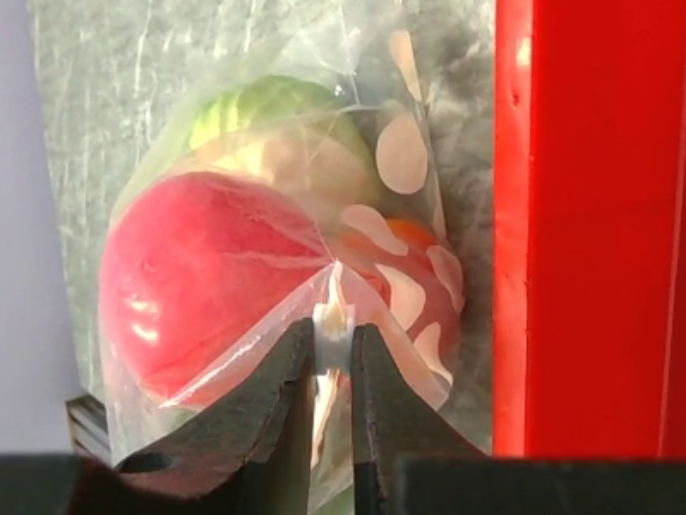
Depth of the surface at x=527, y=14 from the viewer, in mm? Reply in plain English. Along the camera's viewing axis, the surface at x=527, y=14 is 165 mm out.
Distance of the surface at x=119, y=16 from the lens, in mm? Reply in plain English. The camera depth at the surface at x=119, y=16 is 511 mm.
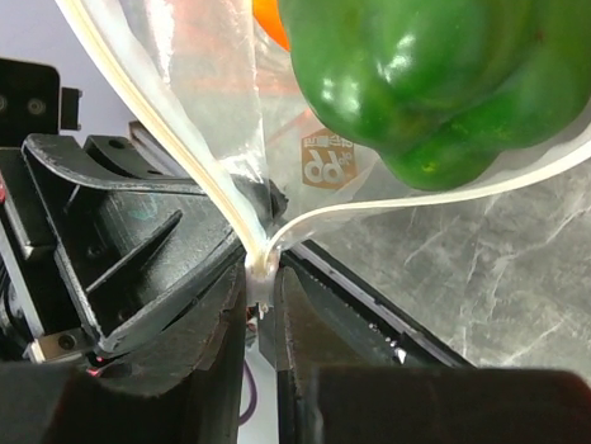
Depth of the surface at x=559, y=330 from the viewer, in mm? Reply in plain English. Along the camera's viewing axis, the surface at x=559, y=330 is 213 mm out.
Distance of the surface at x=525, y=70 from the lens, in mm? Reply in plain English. The camera depth at the surface at x=525, y=70 is 116 mm.
